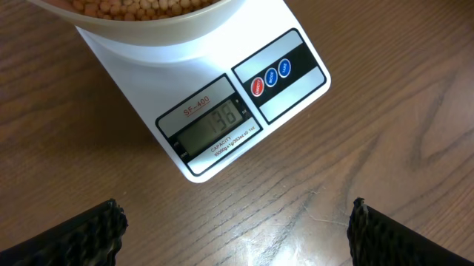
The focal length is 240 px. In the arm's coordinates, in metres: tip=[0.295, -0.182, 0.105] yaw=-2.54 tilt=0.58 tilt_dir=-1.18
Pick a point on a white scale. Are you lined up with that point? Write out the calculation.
White scale: pixel (215, 89)
Spot straight below the gripper: (219, 187)
Offset right in the picture ≈ -0.007 m
Offset up in the picture ≈ 0.080 m
Picture right, in the arm's axes = (cos(yaw), sin(yaw)) = (cos(-2.54), sin(-2.54)) = (-0.824, -0.566)
Picture up, in the arm's axes = (-sin(yaw), cos(yaw)) = (0.566, -0.824)
Move = offset right * picture right + offset up * picture up = -0.007 * (-0.824, -0.566) + 0.080 * (0.566, -0.824) = (0.051, -0.062) m
New position = tip + move = (0.295, -0.182) + (0.051, -0.062) = (0.346, -0.244) m
Distance to move = sqrt(0.051^2 + (-0.062)^2) = 0.080 m
Lined up (within 0.02 m)? 0.080 >= 0.02, so no
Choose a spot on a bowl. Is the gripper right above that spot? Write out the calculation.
Bowl: pixel (173, 30)
Spot straight below the gripper: (219, 187)
Offset right in the picture ≈ -0.029 m
Offset up in the picture ≈ 0.083 m
Picture right, in the arm's axes = (cos(yaw), sin(yaw)) = (cos(-2.54), sin(-2.54)) = (-0.824, -0.566)
Picture up, in the arm's axes = (-sin(yaw), cos(yaw)) = (0.566, -0.824)
Move = offset right * picture right + offset up * picture up = -0.029 * (-0.824, -0.566) + 0.083 * (0.566, -0.824) = (0.071, -0.052) m
New position = tip + move = (0.295, -0.182) + (0.071, -0.052) = (0.366, -0.234) m
Distance to move = sqrt(0.071^2 + (-0.052)^2) = 0.088 m
Lined up (within 0.02 m)? 0.088 >= 0.02, so no
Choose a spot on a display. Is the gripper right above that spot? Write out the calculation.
Display: pixel (215, 125)
Spot straight below the gripper: (219, 187)
Offset right in the picture ≈ -0.006 m
Offset up in the picture ≈ 0.051 m
Picture right, in the arm's axes = (cos(yaw), sin(yaw)) = (cos(-2.54), sin(-2.54)) = (-0.824, -0.566)
Picture up, in the arm's axes = (-sin(yaw), cos(yaw)) = (0.566, -0.824)
Move = offset right * picture right + offset up * picture up = -0.006 * (-0.824, -0.566) + 0.051 * (0.566, -0.824) = (0.034, -0.039) m
New position = tip + move = (0.295, -0.182) + (0.034, -0.039) = (0.329, -0.221) m
Distance to move = sqrt(0.034^2 + (-0.039)^2) = 0.052 m
Lined up (within 0.02 m)? 0.052 >= 0.02, so no
